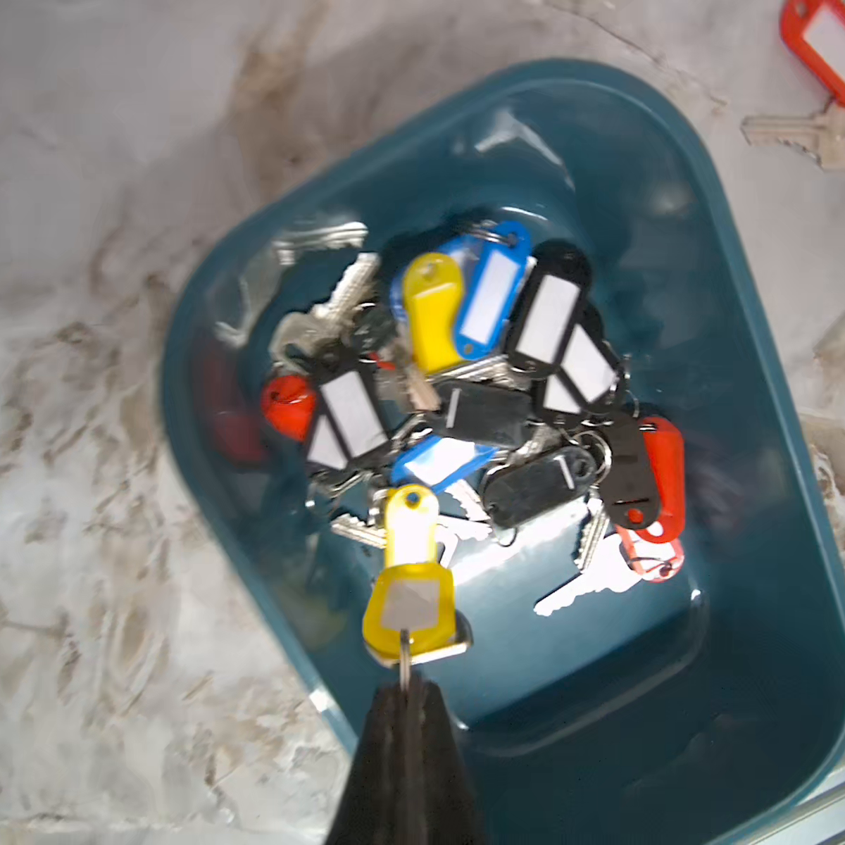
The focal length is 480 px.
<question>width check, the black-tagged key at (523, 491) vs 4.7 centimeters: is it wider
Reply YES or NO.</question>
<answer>NO</answer>
